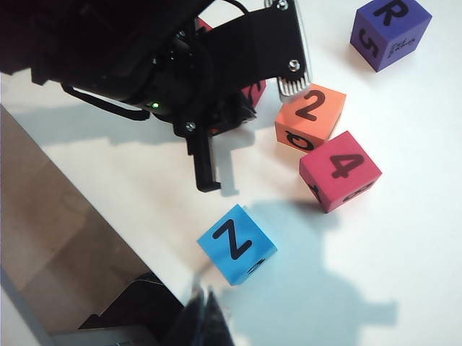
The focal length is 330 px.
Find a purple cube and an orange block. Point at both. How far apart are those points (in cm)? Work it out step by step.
Purple cube: at (388, 28), depth: about 32.0 cm
Orange block: at (305, 122), depth: about 30.7 cm
Difference across the image: about 12.4 cm
Depth difference = 32.0 - 30.7 = 1.3 cm
Total distance = sqrt(difference across the image^2 + depth difference^2) = sqrt(12.4^2 + 1.3^2) = 12.5 cm
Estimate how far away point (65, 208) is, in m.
1.202
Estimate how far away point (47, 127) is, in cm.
42.2
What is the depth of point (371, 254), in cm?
30.9
